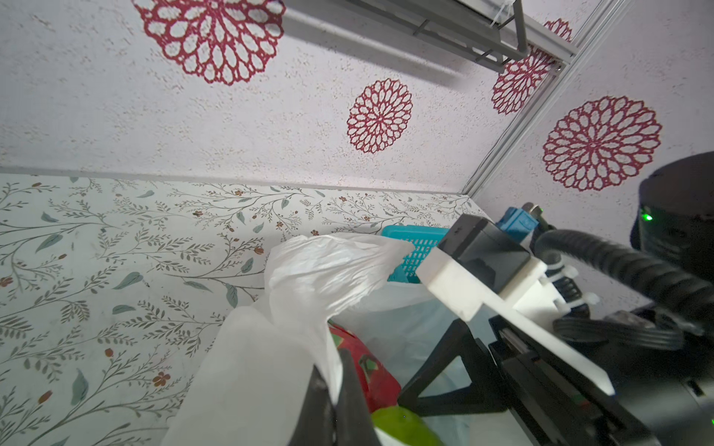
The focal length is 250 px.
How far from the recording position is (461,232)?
0.12 meters

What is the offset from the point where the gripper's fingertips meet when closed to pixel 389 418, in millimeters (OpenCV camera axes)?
(42, 90, 96)

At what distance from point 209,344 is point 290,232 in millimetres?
220

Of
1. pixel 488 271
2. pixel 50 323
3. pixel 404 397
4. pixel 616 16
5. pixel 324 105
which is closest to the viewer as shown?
pixel 488 271

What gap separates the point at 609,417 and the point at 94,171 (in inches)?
26.55

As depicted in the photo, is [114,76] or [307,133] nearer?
[114,76]

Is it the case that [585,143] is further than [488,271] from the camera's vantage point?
Yes

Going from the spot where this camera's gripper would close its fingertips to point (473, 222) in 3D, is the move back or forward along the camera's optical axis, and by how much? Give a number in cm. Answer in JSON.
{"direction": "forward", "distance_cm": 2.7}

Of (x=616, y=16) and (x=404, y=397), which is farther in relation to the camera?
(x=616, y=16)

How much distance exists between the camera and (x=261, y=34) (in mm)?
414

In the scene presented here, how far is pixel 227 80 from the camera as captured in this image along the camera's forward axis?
440 mm

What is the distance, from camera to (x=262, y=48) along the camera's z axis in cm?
42.7

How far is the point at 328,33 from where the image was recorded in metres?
0.45

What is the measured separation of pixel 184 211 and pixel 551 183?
35.69 inches

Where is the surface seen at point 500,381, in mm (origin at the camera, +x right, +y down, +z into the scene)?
(124, 112, 187)

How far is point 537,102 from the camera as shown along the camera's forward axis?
0.70 metres

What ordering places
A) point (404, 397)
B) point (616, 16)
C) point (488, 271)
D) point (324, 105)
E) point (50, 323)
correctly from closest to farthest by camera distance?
1. point (488, 271)
2. point (404, 397)
3. point (50, 323)
4. point (324, 105)
5. point (616, 16)

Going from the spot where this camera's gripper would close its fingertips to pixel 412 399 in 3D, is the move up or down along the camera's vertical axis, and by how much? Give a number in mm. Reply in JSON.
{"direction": "down", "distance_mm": 79}

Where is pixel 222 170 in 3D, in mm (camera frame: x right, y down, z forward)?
(-244, -104, 543)

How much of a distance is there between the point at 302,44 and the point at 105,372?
51.2cm

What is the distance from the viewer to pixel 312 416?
6.8 centimetres

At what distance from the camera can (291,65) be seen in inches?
18.08

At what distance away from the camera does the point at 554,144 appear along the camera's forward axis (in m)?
0.69

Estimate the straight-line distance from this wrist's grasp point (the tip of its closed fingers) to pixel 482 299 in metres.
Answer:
0.08

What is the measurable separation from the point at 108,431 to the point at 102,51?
1.485 ft

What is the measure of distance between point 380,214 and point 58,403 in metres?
0.56

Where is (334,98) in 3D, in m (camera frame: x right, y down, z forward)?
(-0.003, -0.243, 0.527)
